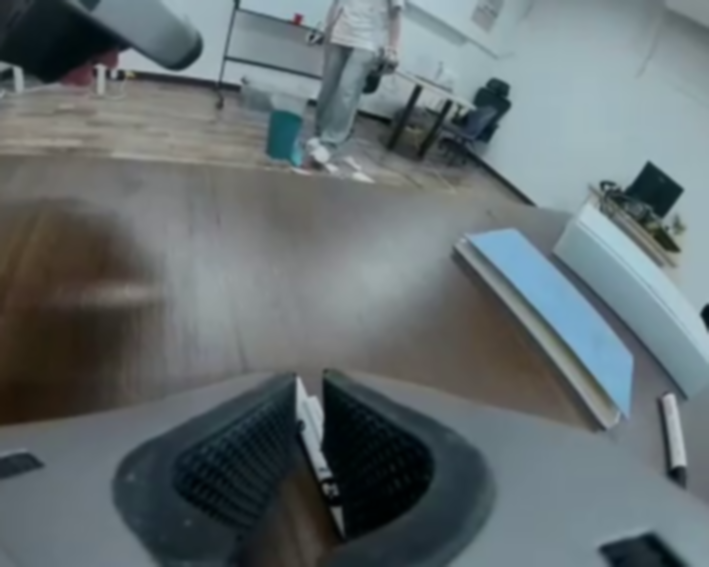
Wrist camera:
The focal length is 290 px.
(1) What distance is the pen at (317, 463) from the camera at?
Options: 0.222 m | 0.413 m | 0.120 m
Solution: 0.120 m
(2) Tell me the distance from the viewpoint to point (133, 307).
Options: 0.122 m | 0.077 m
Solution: 0.122 m
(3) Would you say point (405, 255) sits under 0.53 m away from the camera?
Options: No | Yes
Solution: Yes
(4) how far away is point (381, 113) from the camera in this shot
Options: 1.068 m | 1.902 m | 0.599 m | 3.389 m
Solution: 3.389 m
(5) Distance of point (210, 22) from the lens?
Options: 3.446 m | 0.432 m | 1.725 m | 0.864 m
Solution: 1.725 m
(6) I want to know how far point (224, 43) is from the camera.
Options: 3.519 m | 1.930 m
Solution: 1.930 m
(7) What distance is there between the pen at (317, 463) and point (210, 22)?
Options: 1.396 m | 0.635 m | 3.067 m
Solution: 3.067 m
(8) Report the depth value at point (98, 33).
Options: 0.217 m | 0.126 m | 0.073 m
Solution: 0.073 m
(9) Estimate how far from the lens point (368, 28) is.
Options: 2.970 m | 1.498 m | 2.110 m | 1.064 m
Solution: 1.498 m
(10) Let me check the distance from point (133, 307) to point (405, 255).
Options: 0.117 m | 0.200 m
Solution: 0.200 m
